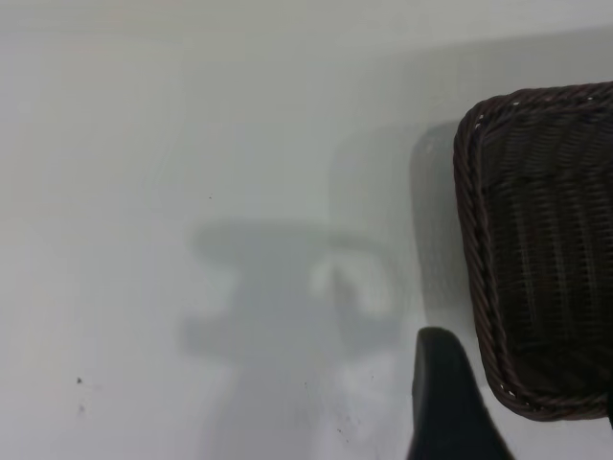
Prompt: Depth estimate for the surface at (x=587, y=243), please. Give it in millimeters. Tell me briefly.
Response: The surface at (x=587, y=243) has a depth from the camera of 450 millimeters.

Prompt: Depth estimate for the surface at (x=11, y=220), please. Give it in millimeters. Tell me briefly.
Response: The surface at (x=11, y=220) has a depth from the camera of 445 millimeters.

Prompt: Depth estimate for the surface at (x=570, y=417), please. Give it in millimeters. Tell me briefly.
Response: The surface at (x=570, y=417) has a depth from the camera of 358 millimeters.

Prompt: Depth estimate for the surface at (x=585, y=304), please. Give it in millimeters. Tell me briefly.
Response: The surface at (x=585, y=304) has a depth from the camera of 446 millimeters.

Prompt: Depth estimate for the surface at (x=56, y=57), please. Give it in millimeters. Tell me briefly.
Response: The surface at (x=56, y=57) has a depth from the camera of 456 millimeters.

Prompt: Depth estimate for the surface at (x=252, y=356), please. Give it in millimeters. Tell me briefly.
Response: The surface at (x=252, y=356) has a depth from the camera of 442 millimeters.

